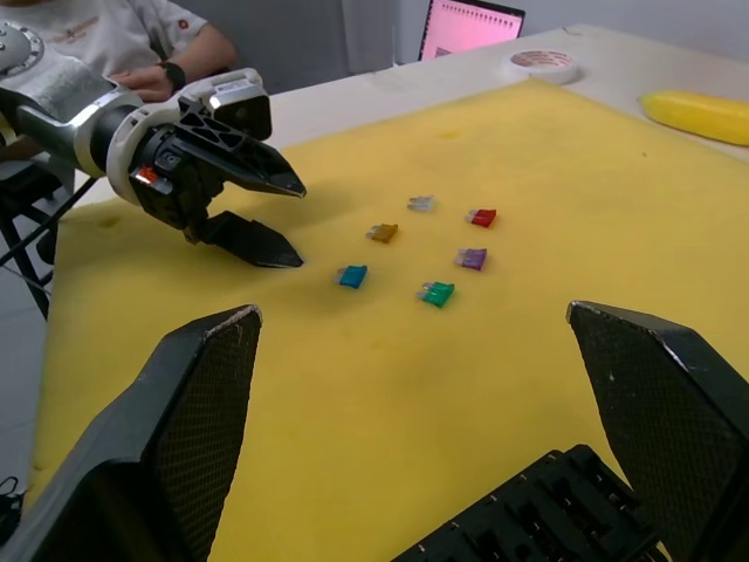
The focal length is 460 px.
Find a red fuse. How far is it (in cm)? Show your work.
Location: (482, 217)
Endpoints: (466, 218), (495, 218)
Size in the image = 495 - 466 = 29 px
True size ≈ 2.1 cm
Distance from the camera = focal length · true size / size in the image = 460 · 2.1 / 29 = 33.3 cm
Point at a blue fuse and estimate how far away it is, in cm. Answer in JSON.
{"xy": [352, 275], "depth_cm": 29.3}
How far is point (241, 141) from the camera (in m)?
0.270
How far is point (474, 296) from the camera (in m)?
0.273
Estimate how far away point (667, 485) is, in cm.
7.1
